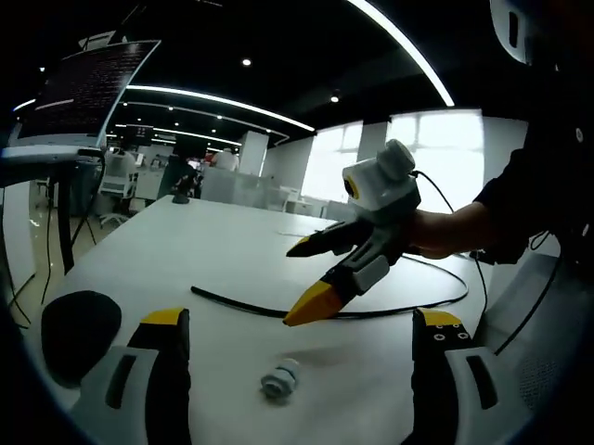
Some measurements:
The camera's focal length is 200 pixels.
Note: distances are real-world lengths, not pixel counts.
Pixel (278,315) lies at a distance from pixel (320,222) of about 109.7 cm.
Pixel (201,112) appears at a camera distance of 472.0 cm.
Depth comparison of pixel (441,163) and pixel (320,222): the farther is pixel (441,163).
Straight-line distance, pixel (288,371) to pixel (201,112): 651.8 cm.
The distance separating pixel (355,300) and pixel (441,163) is roughly 290.9 cm.
The distance from the camera to pixel (288,371) comes out to 11.5 cm.
The estimated depth of pixel (329,260) from the camera is 48.1 cm.
